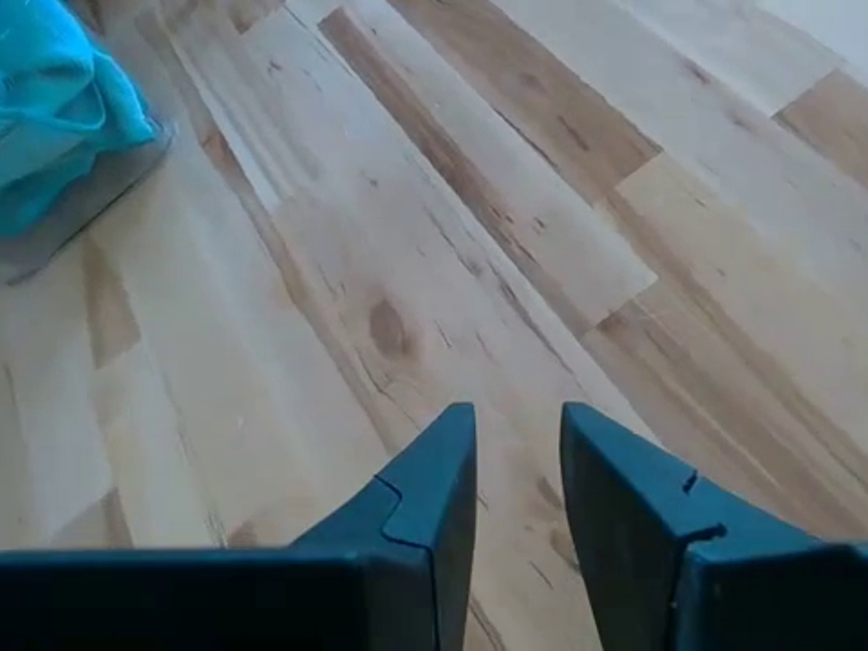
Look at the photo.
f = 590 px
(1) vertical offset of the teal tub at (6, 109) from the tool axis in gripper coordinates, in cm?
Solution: up: 5.5cm
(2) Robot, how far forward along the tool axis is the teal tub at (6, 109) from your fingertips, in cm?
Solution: approx. 21.4cm
